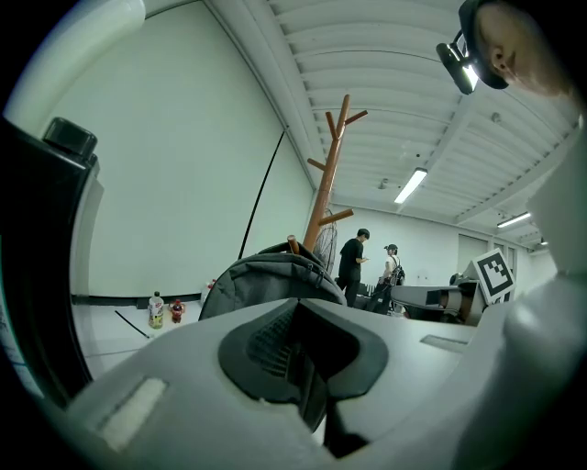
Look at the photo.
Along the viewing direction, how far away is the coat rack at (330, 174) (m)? The coat rack at (330, 174) sits about 0.371 m away.
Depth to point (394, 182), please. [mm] About 2410 mm from the camera.
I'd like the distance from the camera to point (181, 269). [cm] It's about 80.1 cm away.
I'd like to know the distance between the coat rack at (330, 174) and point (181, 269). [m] It comes to 1.088 m.
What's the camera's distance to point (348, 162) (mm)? Roughly 2391 mm.
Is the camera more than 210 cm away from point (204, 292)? no
